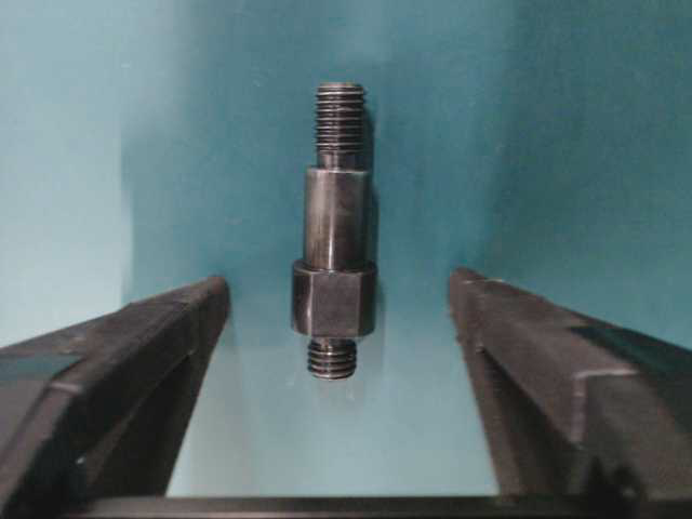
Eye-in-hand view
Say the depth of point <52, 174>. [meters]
Approx. 0.147 m
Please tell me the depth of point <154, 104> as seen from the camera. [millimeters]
Approx. 144 mm
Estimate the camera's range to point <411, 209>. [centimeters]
Approx. 15.2 cm
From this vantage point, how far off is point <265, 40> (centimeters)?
Approx. 14.3 cm
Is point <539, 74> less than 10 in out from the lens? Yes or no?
Yes
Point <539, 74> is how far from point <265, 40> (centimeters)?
Approx. 5.7 cm
